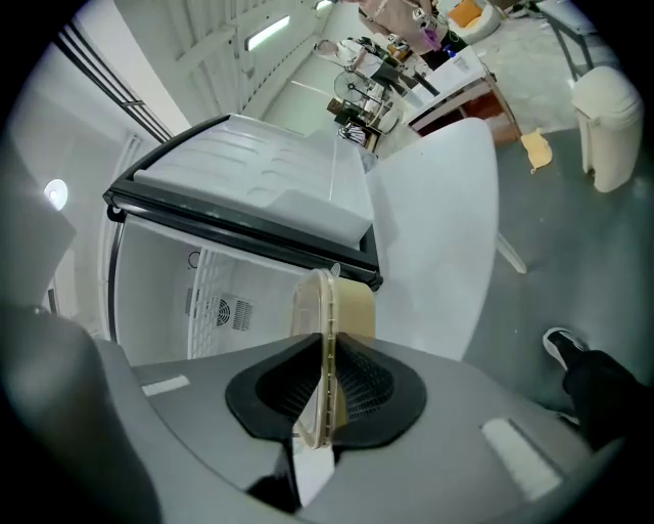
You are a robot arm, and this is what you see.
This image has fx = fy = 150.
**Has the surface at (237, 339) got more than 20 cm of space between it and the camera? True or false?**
True

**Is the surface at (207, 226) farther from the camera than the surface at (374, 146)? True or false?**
False

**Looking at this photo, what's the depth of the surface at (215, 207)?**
15.7 cm

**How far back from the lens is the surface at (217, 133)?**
25.1 cm

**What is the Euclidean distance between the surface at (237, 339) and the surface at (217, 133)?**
54.4 cm

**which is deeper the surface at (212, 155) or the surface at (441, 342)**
The surface at (212, 155)

